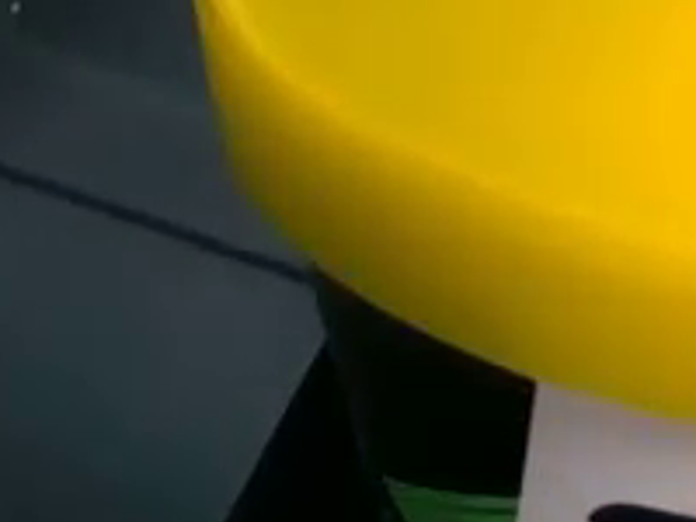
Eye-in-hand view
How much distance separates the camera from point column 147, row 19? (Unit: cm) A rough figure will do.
43 cm

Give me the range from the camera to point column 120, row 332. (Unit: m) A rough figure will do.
0.32 m

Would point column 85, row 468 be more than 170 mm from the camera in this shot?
yes

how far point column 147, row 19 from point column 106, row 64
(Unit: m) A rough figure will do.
0.03 m

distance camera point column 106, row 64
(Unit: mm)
408 mm

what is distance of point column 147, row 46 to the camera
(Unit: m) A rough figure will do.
0.42 m

